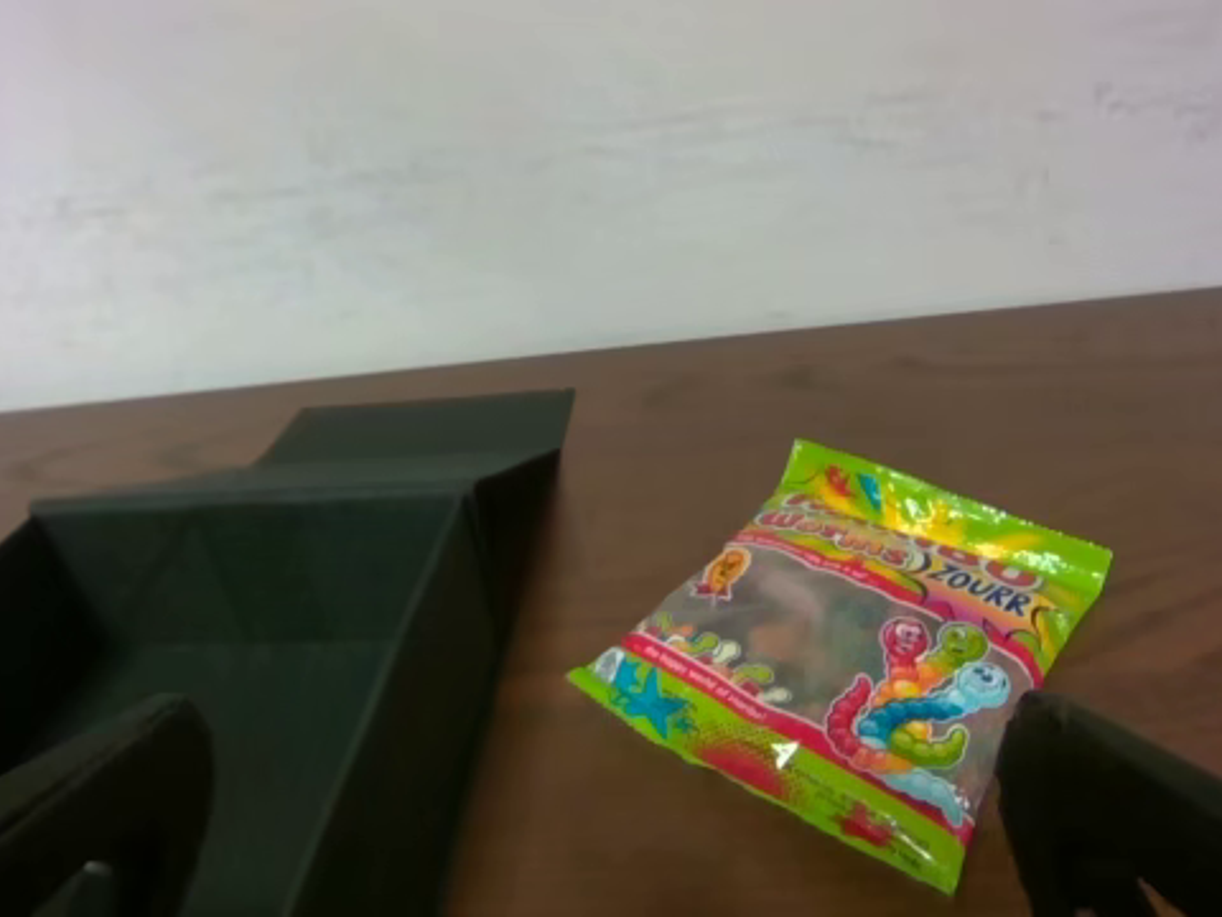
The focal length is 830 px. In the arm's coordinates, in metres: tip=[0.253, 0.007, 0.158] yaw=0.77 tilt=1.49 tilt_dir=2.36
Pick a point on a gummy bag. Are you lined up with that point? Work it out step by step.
Gummy bag: at (831, 666)
Where the gripper would land if it went straight down: below the picture
Offset right in the picture ≈ 0.061 m
Offset up in the picture ≈ 0.152 m
Picture right, in the arm's axes = (cos(yaw), sin(yaw)) = (cos(0.77), sin(0.77)) = (0.718, 0.696)
Picture up, in the arm's axes = (-sin(yaw), cos(yaw)) = (-0.696, 0.718)
Move = offset right × picture right + offset up × picture up = 0.061 × (0.718, 0.696) + 0.152 × (-0.696, 0.718) = (-0.062, 0.152) m
New position = tip + move = (0.253, 0.007) + (-0.062, 0.152) = (0.191, 0.159) m
Length of the move = √((-0.062)² + 0.152²) = 0.164 m
Lined up (within 0.02 m)? 0.164 ≥ 0.02, so no
